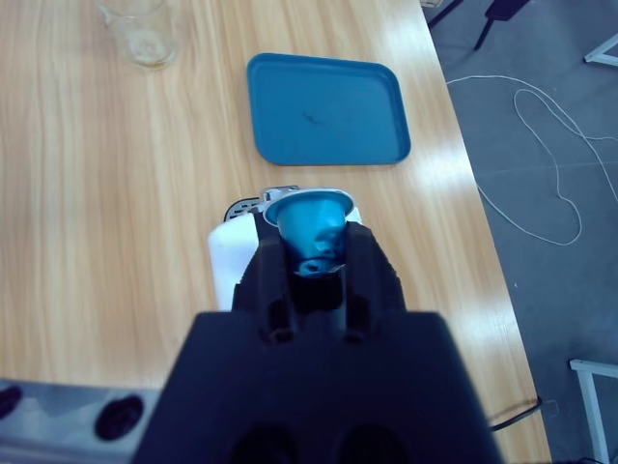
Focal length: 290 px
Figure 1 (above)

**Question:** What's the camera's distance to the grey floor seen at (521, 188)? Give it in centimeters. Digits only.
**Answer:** 156.7

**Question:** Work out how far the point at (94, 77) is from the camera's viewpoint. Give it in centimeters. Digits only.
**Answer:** 35.0

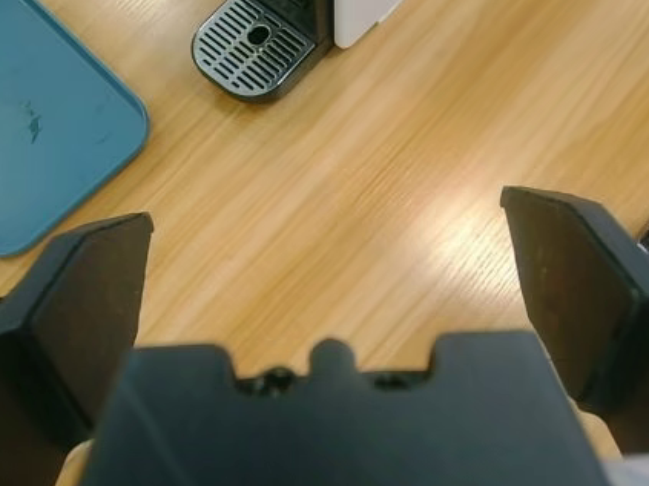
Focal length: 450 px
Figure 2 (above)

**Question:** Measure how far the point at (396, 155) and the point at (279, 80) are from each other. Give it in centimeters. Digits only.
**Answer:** 10.9

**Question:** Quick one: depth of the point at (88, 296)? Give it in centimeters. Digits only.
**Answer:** 9.0

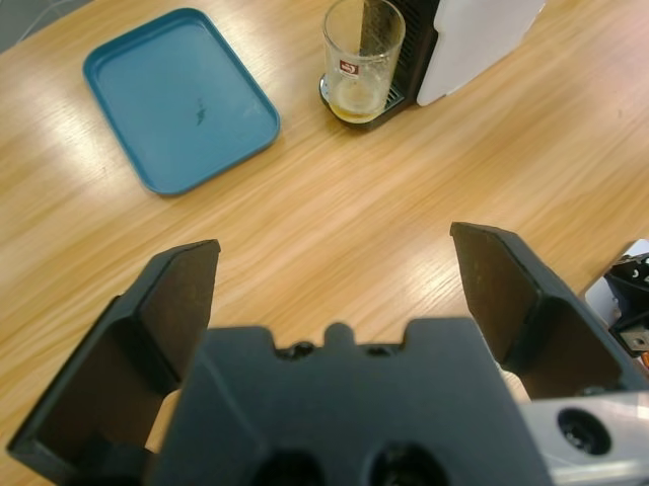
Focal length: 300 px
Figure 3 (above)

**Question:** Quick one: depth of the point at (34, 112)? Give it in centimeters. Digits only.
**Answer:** 35.7

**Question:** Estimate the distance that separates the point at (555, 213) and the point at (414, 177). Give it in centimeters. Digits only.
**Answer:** 16.6

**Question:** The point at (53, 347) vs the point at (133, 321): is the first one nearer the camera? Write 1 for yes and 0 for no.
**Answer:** 0

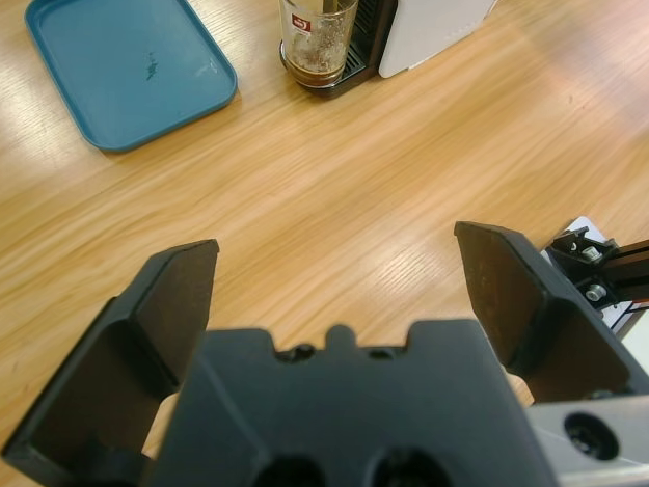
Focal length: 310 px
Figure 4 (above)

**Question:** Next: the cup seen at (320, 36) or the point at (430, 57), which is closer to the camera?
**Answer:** cup seen at (320, 36)

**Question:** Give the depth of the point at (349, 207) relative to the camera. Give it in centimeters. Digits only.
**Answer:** 34.1

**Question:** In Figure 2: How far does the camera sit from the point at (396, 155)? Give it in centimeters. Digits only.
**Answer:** 36.7

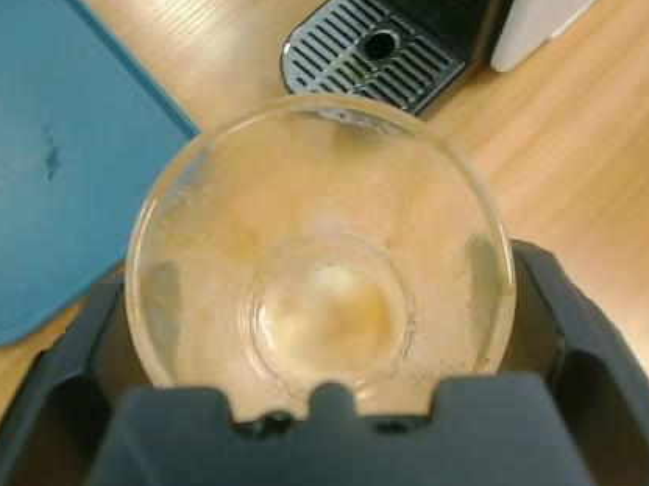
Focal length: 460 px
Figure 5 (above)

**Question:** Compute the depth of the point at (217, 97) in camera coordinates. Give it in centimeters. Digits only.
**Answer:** 28.7

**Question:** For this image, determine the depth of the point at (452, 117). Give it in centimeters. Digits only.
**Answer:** 27.2

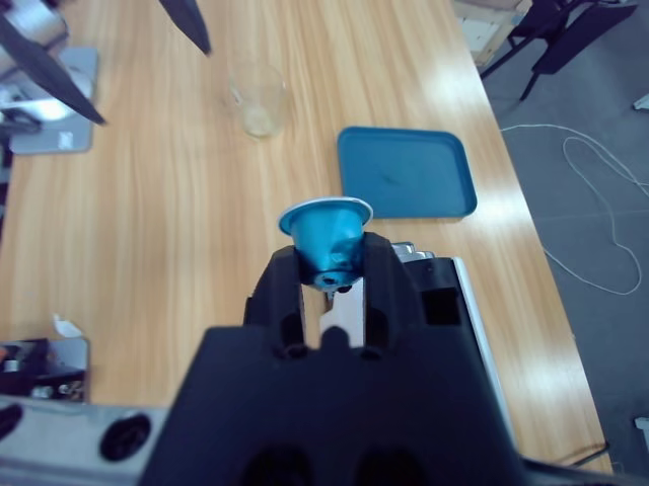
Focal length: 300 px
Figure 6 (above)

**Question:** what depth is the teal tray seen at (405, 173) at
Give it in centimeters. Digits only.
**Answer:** 51.8

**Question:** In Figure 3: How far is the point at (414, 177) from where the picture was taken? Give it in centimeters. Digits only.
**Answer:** 34.9

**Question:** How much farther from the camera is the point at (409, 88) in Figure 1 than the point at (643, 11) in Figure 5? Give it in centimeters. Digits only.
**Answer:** 19.4

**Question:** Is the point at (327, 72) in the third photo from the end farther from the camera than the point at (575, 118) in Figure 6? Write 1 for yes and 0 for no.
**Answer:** 0

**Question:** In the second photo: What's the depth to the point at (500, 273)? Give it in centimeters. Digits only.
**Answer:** 34.4

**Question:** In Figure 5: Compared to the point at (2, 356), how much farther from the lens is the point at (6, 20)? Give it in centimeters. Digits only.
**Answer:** 7.0

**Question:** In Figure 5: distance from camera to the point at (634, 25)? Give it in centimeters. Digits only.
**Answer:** 28.4

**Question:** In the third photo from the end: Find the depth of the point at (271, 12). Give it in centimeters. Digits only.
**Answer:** 40.0

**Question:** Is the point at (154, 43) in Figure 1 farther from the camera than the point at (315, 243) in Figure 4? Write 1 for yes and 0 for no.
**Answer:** 1

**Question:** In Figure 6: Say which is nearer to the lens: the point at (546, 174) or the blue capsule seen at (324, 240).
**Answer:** blue capsule seen at (324, 240)

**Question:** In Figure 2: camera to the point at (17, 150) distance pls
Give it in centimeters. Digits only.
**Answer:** 37.1

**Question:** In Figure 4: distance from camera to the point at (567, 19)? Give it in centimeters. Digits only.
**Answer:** 45.7

